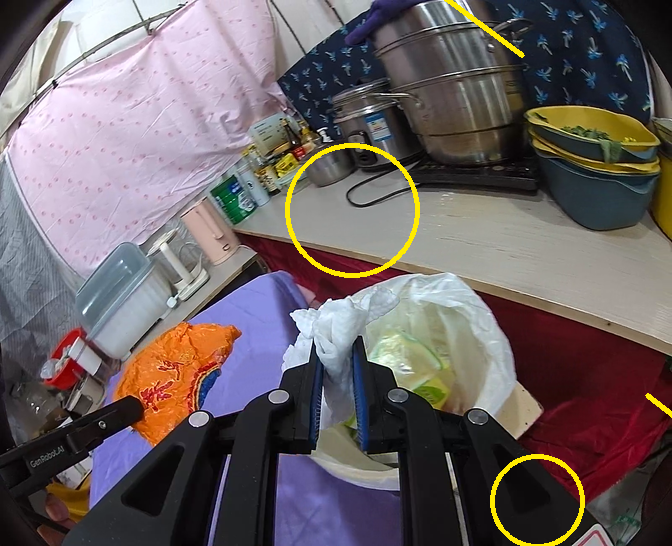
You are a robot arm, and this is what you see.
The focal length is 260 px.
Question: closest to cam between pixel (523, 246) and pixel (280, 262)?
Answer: pixel (523, 246)

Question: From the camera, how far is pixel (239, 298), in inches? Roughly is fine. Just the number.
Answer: 23

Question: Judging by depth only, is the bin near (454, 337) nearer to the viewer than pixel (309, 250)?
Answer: Yes.

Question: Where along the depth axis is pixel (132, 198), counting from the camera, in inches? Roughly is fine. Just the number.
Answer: 30

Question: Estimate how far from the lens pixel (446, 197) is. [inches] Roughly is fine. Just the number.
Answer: 18

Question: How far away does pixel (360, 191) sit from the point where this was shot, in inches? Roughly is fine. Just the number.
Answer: 26

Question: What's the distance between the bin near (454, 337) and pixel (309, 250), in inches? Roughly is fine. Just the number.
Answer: 24

